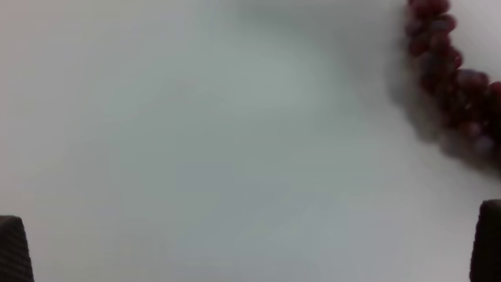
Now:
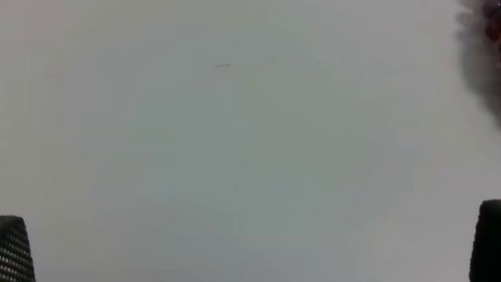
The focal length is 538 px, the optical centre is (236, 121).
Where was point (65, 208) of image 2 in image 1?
[54, 238]
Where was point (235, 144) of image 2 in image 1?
[197, 168]
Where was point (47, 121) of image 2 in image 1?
[28, 156]
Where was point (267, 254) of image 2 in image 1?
[230, 265]
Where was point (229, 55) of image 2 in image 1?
[187, 80]
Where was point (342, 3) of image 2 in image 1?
[286, 22]
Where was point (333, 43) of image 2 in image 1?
[278, 64]
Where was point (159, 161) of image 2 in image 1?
[133, 188]
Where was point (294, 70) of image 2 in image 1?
[245, 93]
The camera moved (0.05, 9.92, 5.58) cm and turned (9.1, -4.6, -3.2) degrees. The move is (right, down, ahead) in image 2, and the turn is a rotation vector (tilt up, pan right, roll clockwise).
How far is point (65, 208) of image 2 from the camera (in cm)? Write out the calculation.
Match in image 1: (54, 238)
Lens distortion: small
Without the rotation = (54, 238) rotated by (-9.1, 4.6, 3.2) degrees = (85, 318)
Shift in y = 318 - 208 = 110 px
Pixels from centre = 318 - 121 = 197 px
Depth = (focal length × move down - pixels from centre × move ahead) / shift = (538 × 9.92 - 197 × 5.58) / 110 = (5336.96 - 1099.26) / 110 = 4237.7 / 110 = 38.5 cm
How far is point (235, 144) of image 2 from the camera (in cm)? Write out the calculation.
Match in image 1: (197, 168)
Lens distortion: small
Without the rotation = (197, 168) rotated by (-9.1, 4.6, 3.2) degrees = (235, 255)
Shift in y = 255 - 144 = 111 px
Pixels from centre = 255 - 121 = 134 px
Depth = (focal length × move down - pixels from centre × move ahead) / shift = (538 × 9.92 - 134 × 5.58) / 111 = (5336.96 - 747.72) / 111 = 4589.24 / 111 = 41.3 cm
